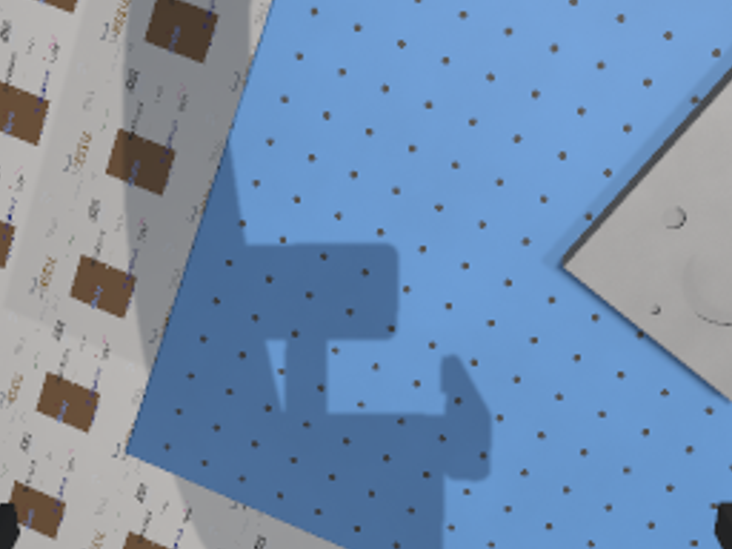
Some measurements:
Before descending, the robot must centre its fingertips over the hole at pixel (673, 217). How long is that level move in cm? 9.4
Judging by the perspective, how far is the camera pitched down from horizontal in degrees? 72
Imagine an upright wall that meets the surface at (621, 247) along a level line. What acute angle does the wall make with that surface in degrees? 90
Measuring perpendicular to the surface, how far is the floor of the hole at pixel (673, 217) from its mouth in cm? 0.4
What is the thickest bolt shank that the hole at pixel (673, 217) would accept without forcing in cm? 1.0
